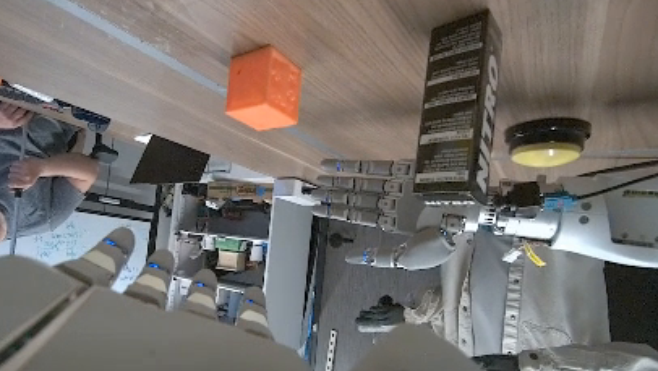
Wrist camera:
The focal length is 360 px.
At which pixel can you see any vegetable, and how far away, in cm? This photo doesn't show any vegetable.
